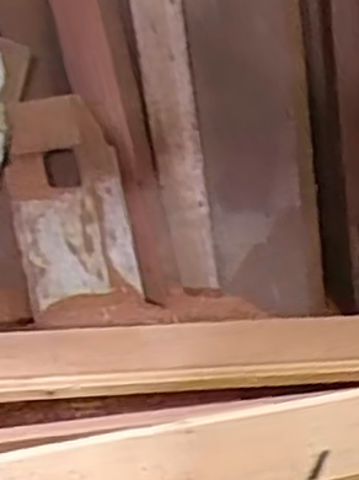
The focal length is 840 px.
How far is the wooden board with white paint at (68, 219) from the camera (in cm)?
97.8
